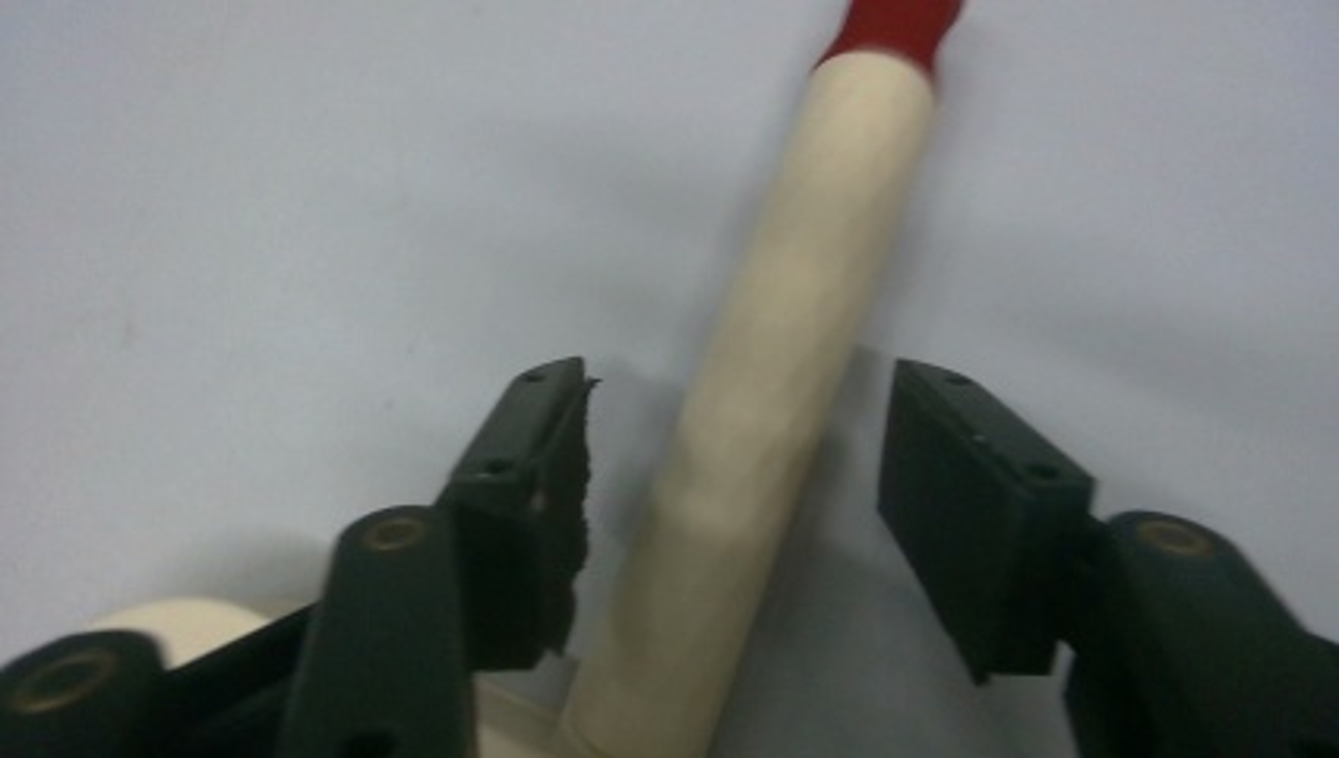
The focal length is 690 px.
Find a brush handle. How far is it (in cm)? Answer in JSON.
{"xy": [658, 671], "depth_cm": 8.5}
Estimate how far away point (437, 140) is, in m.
0.143
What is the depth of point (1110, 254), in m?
0.123
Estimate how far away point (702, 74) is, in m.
0.143
